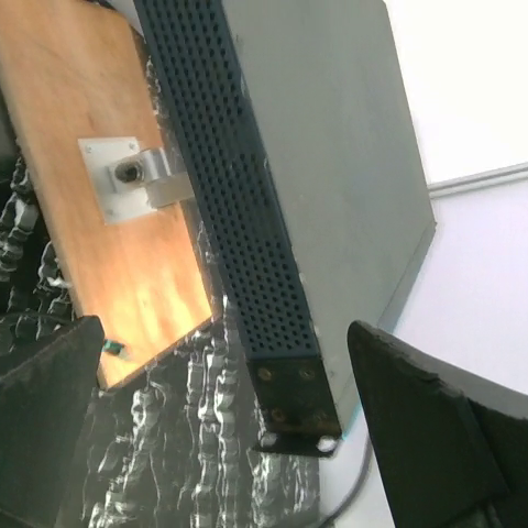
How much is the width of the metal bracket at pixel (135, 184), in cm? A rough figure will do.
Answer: 9 centimeters.
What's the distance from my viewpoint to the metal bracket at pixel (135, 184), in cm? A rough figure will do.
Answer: 49 centimeters.
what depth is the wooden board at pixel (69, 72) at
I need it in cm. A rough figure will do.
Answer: 48 centimeters.
